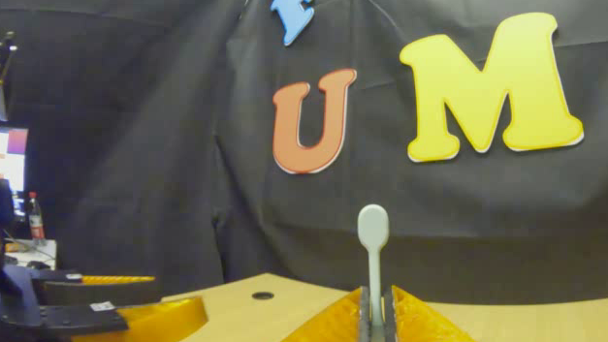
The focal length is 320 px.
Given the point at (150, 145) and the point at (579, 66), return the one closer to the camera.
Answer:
point at (579, 66)
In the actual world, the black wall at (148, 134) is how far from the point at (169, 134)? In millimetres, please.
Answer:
89
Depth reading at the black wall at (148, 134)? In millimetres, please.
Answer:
1113
